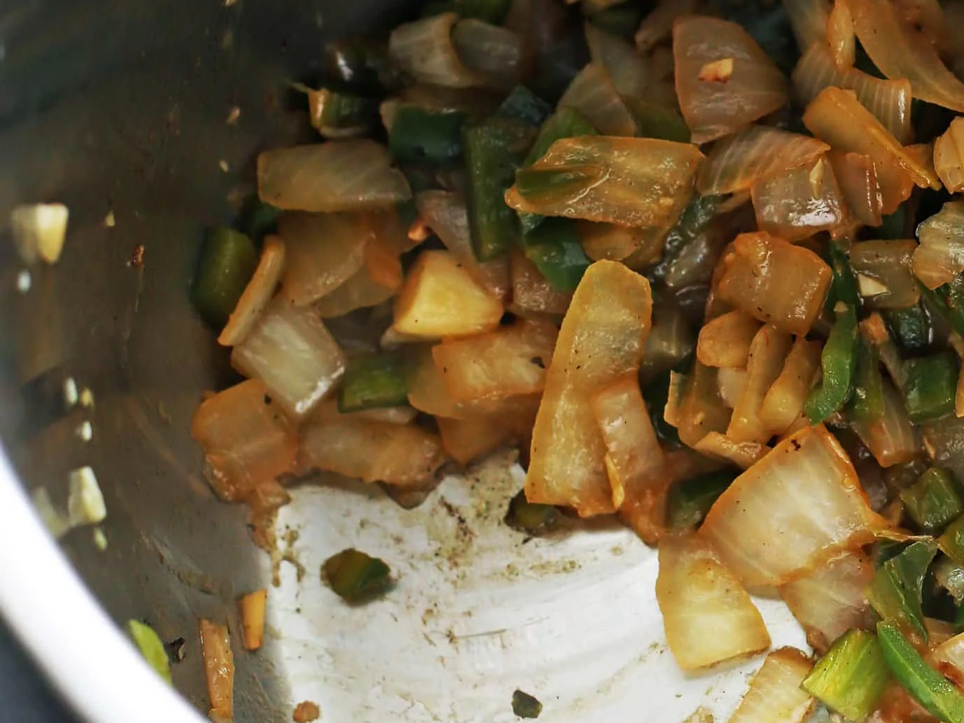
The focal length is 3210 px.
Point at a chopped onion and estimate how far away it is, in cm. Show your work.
Position in the image: (576, 384)
Opposite edges: (556, 507), (617, 262)
Size in the image = √((617 − 556)² + (507 − 262)²) = 252 px
True size ≈ 3.5 cm
Depth = focal length × true size ÷ size in the image = 3210 × 3.5 ÷ 252 = 44.6 cm
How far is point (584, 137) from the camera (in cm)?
45.3
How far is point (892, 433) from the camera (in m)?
0.445
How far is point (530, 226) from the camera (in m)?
0.454
